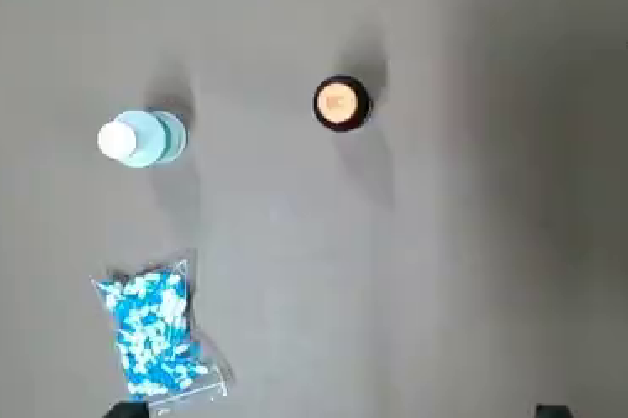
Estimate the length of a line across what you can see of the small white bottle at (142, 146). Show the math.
Actual size: about 4.4 cm
Edges: (142, 111), (142, 167)
Apparent size = 167 - 111 = 56 px
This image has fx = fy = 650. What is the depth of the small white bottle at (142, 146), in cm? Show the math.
Depth = focal length * actual size / apparent size = 650 * 4.4 / 56 = 51.1 cm
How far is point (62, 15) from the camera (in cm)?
57.5
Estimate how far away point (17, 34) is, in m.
0.58
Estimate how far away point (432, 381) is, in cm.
60.9
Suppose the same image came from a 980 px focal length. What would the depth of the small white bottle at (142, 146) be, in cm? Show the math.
Depth = focal length * actual size / apparent size = 980 * 4.4 / 56 = 77.0 cm
